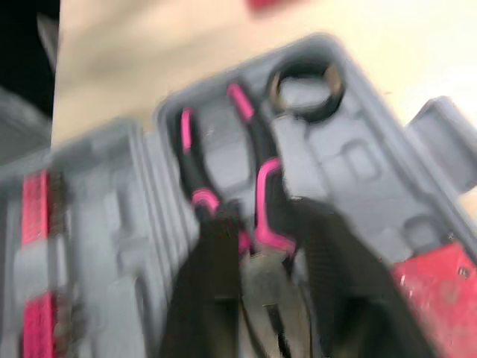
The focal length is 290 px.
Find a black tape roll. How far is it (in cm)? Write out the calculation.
Position in the image: (299, 67)
Edges: (269, 77), (341, 98)
Apparent span = sqrt((341 - 269)**2 + (98 - 77)**2) = 75 px
Real span ~ 4.4 cm
Distance from the camera = focal length * real span / apparent span = 290 * 4.4 / 75 = 17.0 cm
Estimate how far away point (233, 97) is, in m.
0.177
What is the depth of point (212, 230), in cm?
7.7
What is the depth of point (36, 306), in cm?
15.3
